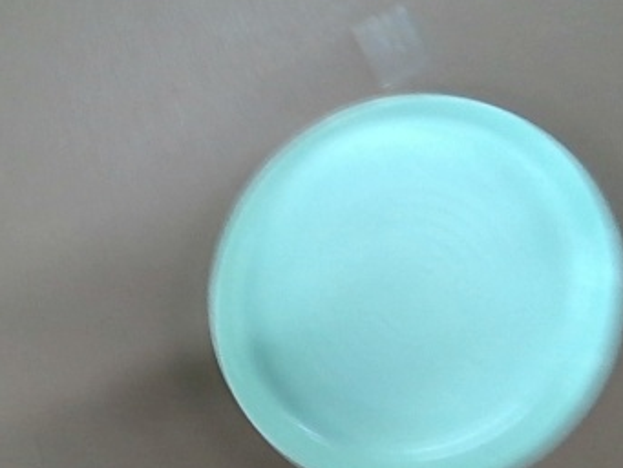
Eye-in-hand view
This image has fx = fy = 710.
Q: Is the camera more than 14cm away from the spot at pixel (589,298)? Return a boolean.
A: true
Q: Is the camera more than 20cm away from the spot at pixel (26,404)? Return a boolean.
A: true
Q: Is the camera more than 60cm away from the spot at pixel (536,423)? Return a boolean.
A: false
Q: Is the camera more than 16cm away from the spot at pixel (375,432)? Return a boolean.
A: true
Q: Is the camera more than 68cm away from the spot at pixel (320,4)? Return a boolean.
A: false
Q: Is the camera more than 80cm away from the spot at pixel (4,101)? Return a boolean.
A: false
